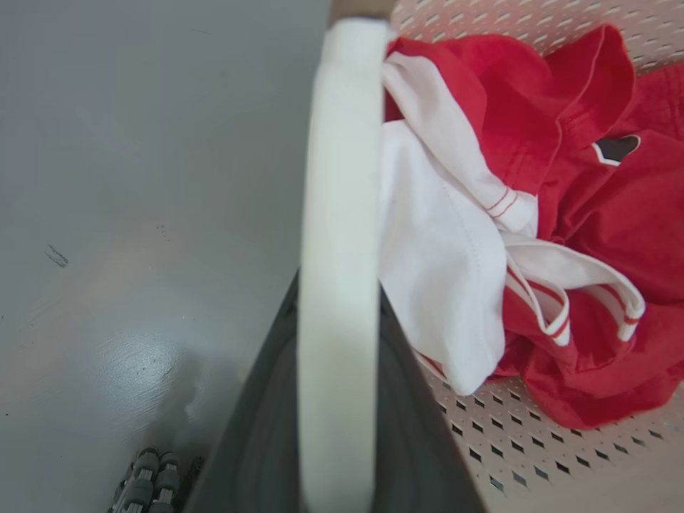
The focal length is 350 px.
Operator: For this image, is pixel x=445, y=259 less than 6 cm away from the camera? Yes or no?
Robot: no
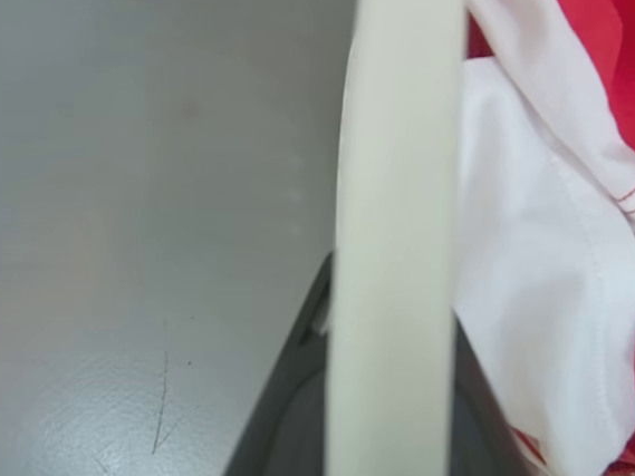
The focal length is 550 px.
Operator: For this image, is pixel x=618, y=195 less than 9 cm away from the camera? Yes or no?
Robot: no
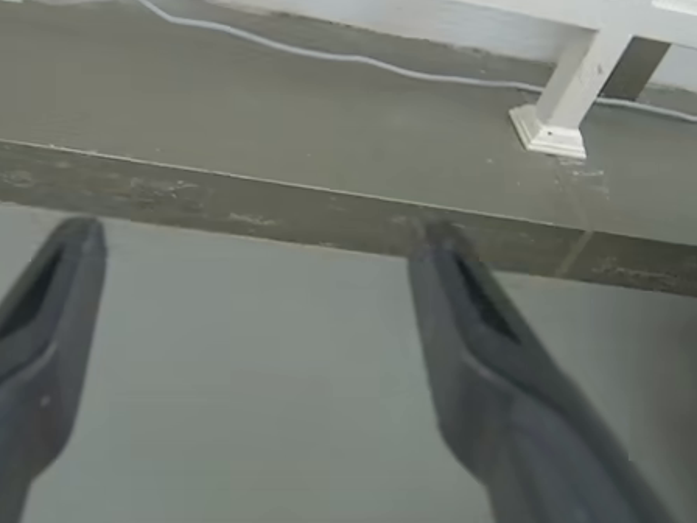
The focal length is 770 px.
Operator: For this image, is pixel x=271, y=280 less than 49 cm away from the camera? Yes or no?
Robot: no
